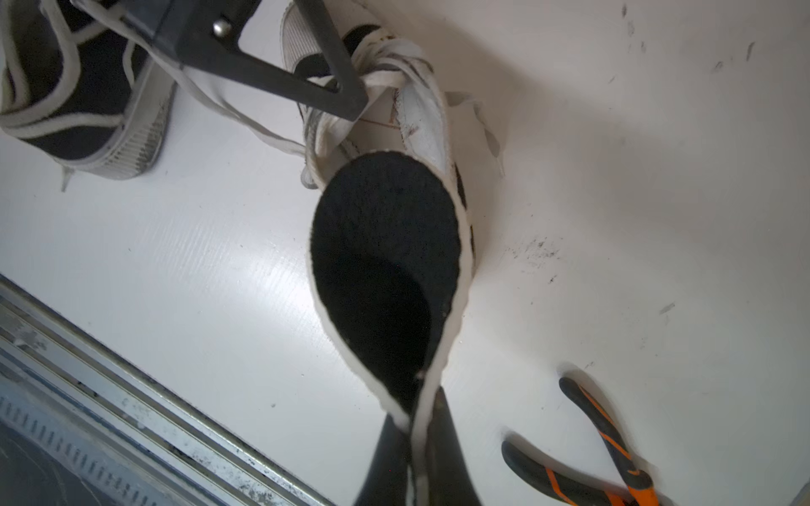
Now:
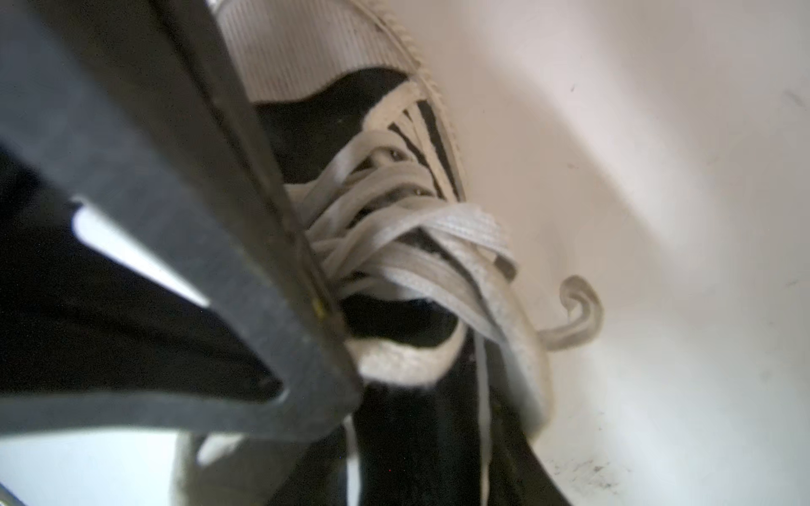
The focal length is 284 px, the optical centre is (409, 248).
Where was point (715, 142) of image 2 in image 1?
[535, 25]
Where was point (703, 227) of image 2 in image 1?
[546, 72]
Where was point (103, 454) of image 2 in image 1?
[223, 340]
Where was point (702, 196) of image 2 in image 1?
[539, 56]
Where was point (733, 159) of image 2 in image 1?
[549, 30]
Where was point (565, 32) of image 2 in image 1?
out of view
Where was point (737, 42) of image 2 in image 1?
out of view
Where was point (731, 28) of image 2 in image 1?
out of view
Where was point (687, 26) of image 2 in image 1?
out of view
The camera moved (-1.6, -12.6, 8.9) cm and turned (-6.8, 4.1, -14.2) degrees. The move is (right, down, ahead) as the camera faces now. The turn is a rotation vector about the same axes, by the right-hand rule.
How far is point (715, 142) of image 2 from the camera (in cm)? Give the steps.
Match in image 1: (535, 25)
Lens distortion: small, but non-square pixels can throw off triangulation
Depth ≈ 13.8 cm
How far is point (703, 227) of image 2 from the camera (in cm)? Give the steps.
Match in image 1: (546, 72)
Lens distortion: small, but non-square pixels can throw off triangulation
Depth ≈ 14.3 cm
